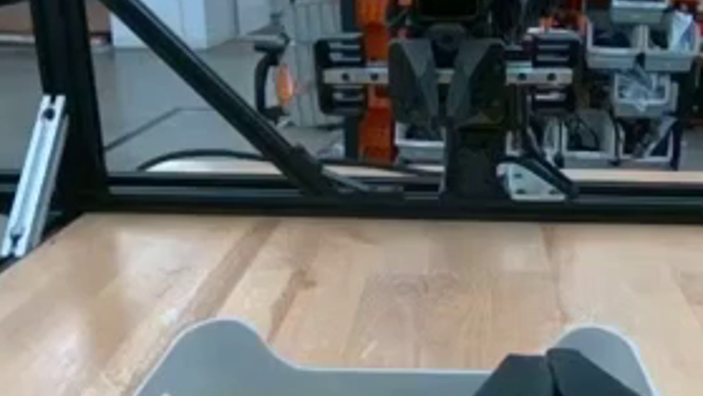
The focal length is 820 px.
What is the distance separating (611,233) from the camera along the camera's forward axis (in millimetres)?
682

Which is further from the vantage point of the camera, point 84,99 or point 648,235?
point 84,99

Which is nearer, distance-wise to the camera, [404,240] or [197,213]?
[404,240]

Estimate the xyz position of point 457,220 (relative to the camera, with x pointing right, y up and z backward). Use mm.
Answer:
(96, -21, -723)

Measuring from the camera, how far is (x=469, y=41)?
1.832 ft

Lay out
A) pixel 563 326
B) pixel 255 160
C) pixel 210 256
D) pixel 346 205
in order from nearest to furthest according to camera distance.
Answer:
pixel 563 326 < pixel 210 256 < pixel 346 205 < pixel 255 160

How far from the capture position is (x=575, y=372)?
92mm

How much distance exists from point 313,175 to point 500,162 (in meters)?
0.169

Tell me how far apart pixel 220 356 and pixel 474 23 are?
30.7 cm

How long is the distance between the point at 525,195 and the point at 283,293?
0.257 meters

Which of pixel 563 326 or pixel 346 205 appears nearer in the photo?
pixel 563 326

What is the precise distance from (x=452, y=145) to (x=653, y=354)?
299mm

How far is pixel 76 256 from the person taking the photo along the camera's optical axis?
66.8 cm

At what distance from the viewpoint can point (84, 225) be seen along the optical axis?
74.1 centimetres

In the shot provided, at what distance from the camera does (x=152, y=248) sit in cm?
68.1

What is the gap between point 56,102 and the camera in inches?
28.87

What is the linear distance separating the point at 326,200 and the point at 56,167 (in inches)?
9.09

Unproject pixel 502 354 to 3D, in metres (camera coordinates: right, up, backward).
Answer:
(0.093, -0.096, -0.490)

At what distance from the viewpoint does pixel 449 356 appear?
19.30 inches

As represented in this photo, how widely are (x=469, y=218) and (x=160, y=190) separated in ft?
0.935

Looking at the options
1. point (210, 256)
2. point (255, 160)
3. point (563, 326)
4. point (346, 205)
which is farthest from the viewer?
point (255, 160)

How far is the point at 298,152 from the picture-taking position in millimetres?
750

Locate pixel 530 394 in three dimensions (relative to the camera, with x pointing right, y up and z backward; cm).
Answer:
(1.9, -2.1, -8.6)
